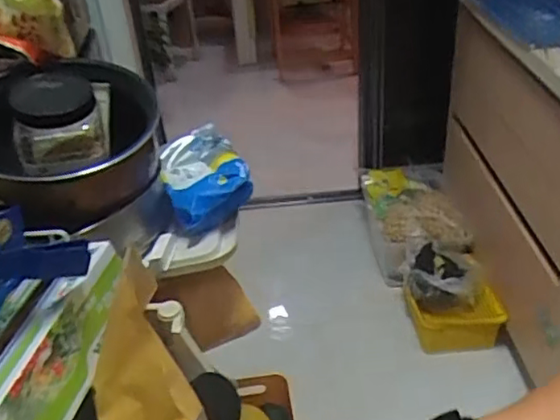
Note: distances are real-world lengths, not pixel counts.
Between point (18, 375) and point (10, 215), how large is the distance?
152mm

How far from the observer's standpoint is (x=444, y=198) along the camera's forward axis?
1.773m

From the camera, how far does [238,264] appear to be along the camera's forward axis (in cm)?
202.9

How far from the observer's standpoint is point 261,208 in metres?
2.006

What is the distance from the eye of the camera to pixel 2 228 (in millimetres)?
551

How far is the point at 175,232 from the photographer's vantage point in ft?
2.558

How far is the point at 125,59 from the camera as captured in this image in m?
1.718

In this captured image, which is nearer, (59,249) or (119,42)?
(59,249)

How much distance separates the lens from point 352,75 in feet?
9.323

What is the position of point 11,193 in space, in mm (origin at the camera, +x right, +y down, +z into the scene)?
(-276, -17, 632)

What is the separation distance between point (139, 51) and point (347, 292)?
1.048 m

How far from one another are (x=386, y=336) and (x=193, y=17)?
1314 mm

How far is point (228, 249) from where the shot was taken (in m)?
0.739

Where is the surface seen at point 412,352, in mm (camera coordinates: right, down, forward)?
(348, 376, 1620)

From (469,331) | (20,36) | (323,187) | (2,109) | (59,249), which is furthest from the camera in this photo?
(323,187)

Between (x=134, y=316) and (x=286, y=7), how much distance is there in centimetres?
162.7

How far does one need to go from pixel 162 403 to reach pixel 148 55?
1458 millimetres

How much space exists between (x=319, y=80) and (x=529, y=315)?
4.389 ft

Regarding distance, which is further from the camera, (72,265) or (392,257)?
(392,257)

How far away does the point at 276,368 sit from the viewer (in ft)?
5.255

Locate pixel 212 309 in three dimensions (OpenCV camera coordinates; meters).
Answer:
(-0.093, 0.137, 0.848)

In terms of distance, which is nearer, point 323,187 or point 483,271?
point 483,271

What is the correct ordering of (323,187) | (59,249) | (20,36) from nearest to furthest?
(59,249) → (20,36) → (323,187)
